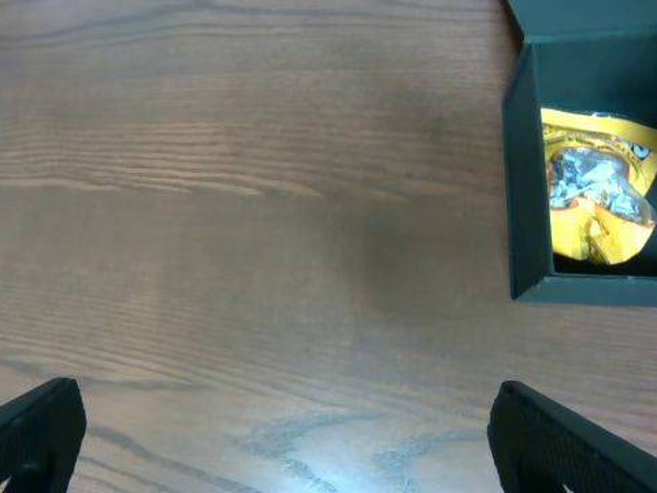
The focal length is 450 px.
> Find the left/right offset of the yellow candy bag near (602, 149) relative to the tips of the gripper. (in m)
Right: 0.236 m
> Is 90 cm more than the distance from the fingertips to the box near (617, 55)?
Yes
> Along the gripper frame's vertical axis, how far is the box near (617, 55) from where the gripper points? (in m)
Up: 0.056 m
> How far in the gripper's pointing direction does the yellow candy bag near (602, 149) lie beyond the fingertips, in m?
0.252 m
